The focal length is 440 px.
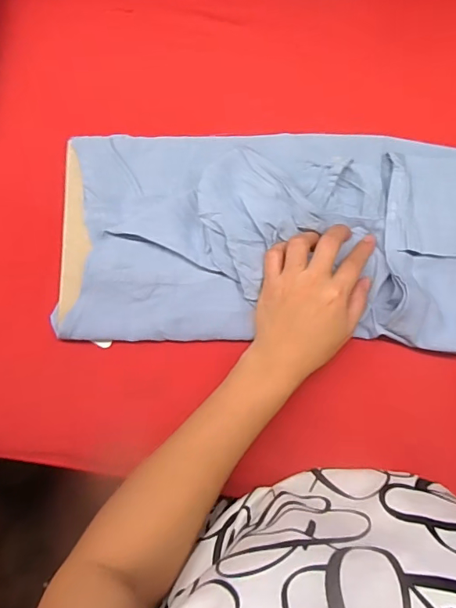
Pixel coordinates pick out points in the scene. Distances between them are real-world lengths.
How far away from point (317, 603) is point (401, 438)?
24.7 cm

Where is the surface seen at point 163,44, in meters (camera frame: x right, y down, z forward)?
(-0.070, -0.286, 0.481)

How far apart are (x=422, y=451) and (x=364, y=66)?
0.42 m

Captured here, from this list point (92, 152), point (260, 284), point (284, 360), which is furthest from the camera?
point (92, 152)

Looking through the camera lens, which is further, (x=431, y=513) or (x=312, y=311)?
(x=312, y=311)

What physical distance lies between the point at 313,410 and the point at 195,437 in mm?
137

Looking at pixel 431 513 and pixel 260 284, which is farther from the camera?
pixel 260 284

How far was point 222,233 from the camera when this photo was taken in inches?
15.71

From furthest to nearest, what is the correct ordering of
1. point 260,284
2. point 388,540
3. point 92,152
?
point 92,152, point 260,284, point 388,540

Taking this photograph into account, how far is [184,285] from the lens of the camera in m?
0.42

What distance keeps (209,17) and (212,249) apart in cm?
27.3

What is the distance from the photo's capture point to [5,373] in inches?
19.55

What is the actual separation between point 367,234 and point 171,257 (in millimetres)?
188

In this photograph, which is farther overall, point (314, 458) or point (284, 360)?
point (314, 458)

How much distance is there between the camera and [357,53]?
19.01 inches

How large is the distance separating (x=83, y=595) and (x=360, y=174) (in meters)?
0.40

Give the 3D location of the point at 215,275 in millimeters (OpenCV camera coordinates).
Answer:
(-11, -28, 417)

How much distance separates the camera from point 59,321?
0.45 meters

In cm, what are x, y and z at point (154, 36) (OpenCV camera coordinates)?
(-8.0, -29.5, 48.0)

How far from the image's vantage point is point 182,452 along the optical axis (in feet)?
1.16

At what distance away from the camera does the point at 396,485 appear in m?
0.31

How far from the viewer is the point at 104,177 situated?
1.479ft

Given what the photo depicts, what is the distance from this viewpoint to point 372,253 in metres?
0.41
